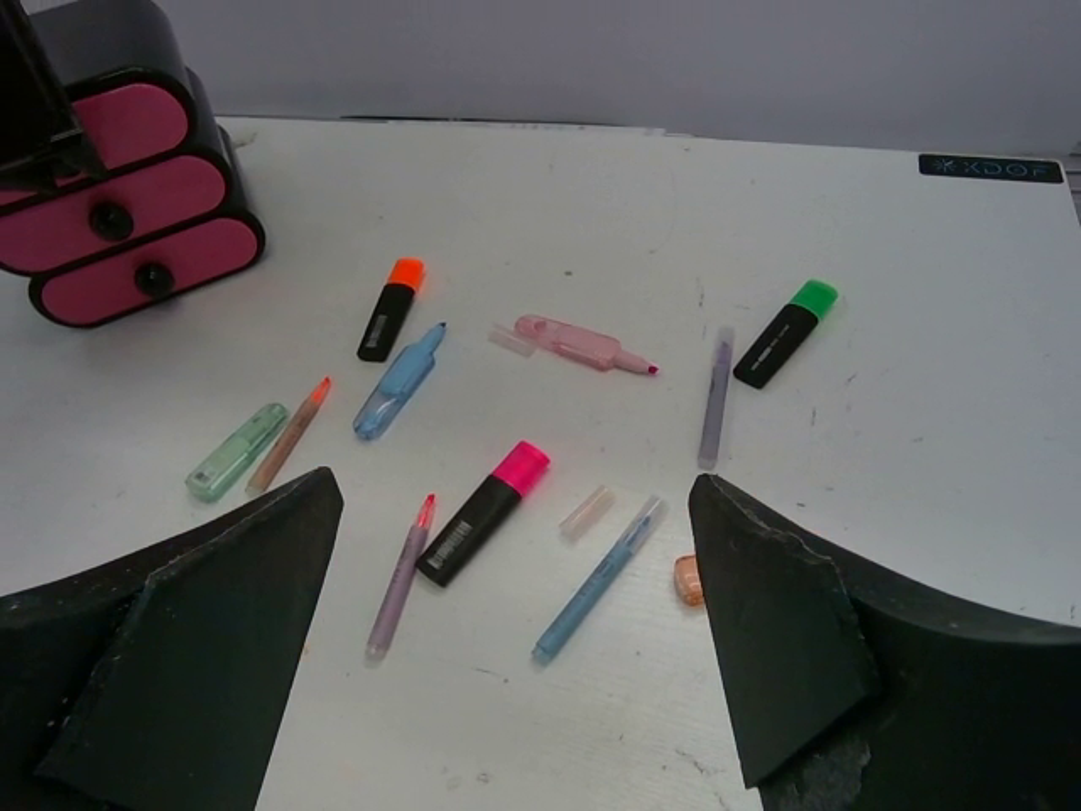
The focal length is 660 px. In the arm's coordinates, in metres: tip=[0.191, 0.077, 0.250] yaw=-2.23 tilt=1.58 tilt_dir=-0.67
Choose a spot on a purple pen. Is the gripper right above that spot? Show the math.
Purple pen: at (392, 607)
Going straight down, the gripper lands at: (591, 748)
Error right in the image ≈ -0.112 m
Error up in the image ≈ 0.078 m
Image right, in the arm's axes = (cos(yaw), sin(yaw)) = (cos(-2.23), sin(-2.23)) = (-0.612, -0.790)
Image up, in the arm's axes = (-sin(yaw), cos(yaw)) = (0.790, -0.612)
Move = error right × image right + error up × image up = -0.112 × (-0.612, -0.790) + 0.078 × (0.790, -0.612) = (0.130, 0.041) m
Target = tip + move = (0.191, 0.077) + (0.130, 0.041) = (0.321, 0.118) m
Length of the move = √(0.130² + 0.041²) = 0.136 m
Lined up (within 0.02 m)? 0.136 ≥ 0.02, so no
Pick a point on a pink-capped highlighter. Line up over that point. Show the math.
Pink-capped highlighter: at (598, 350)
Going straight down, the gripper lands at: (591, 748)
Error right in the image ≈ 0.019 m
Error up in the image ≈ 0.264 m
Image right, in the arm's axes = (cos(yaw), sin(yaw)) = (cos(-2.23), sin(-2.23)) = (-0.612, -0.790)
Image up, in the arm's axes = (-sin(yaw), cos(yaw)) = (0.790, -0.612)
Move = error right × image right + error up × image up = 0.019 × (-0.612, -0.790) + 0.264 × (0.790, -0.612) = (0.197, -0.177) m
Target = tip + move = (0.191, 0.077) + (0.197, -0.177) = (0.388, -0.100) m
Length of the move = √(0.197² + (-0.177)²) = 0.265 m
Lined up already (within 0.02 m)? 0.265 ≥ 0.02, so no
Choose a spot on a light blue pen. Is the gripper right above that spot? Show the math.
Light blue pen: at (651, 514)
Going straight down, the gripper lands at: (591, 748)
Error right in the image ≈ 0.043 m
Error up in the image ≈ 0.131 m
Image right, in the arm's axes = (cos(yaw), sin(yaw)) = (cos(-2.23), sin(-2.23)) = (-0.612, -0.790)
Image up, in the arm's axes = (-sin(yaw), cos(yaw)) = (0.790, -0.612)
Move = error right × image right + error up × image up = 0.043 × (-0.612, -0.790) + 0.131 × (0.790, -0.612) = (0.077, -0.114) m
Target = tip + move = (0.191, 0.077) + (0.077, -0.114) = (0.268, -0.037) m
Length of the move = √(0.077² + (-0.114)²) = 0.138 m
Lined up (within 0.02 m)? 0.138 ≥ 0.02, so no
